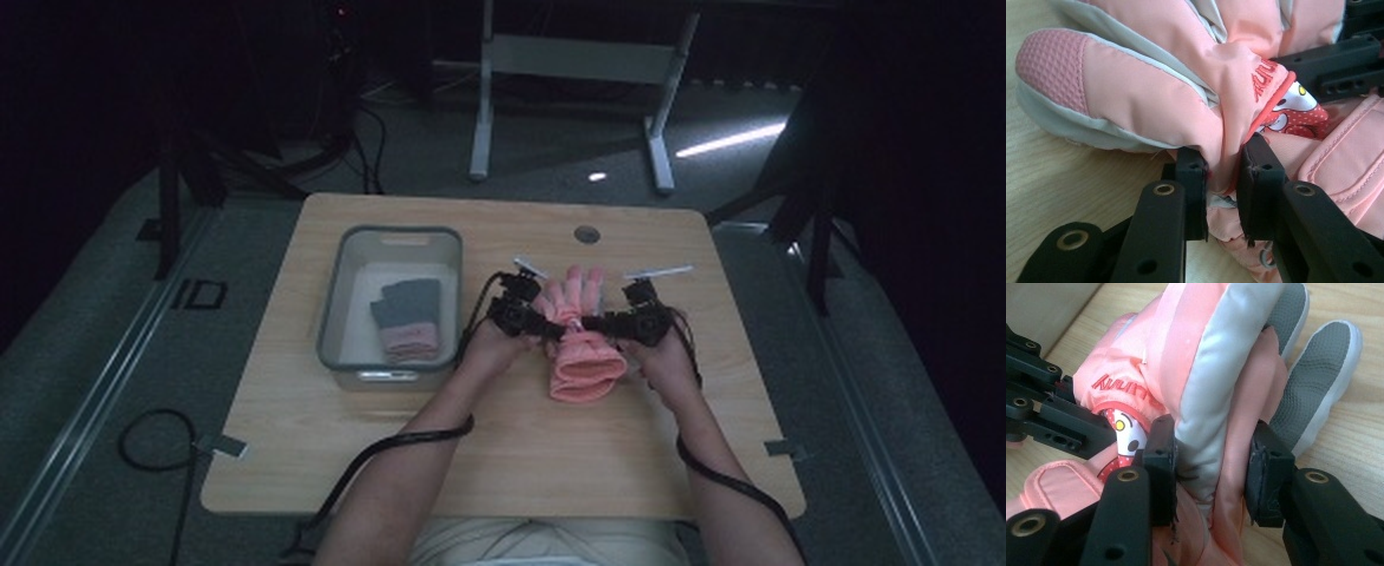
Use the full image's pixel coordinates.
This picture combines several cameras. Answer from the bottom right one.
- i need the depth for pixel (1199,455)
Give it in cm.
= 8.3
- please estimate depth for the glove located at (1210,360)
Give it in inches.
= 2.7
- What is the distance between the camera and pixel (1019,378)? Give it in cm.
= 11.8
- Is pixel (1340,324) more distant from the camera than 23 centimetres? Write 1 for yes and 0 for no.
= 0
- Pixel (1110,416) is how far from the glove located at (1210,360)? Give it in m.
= 0.044
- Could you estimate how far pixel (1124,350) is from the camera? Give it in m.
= 0.100
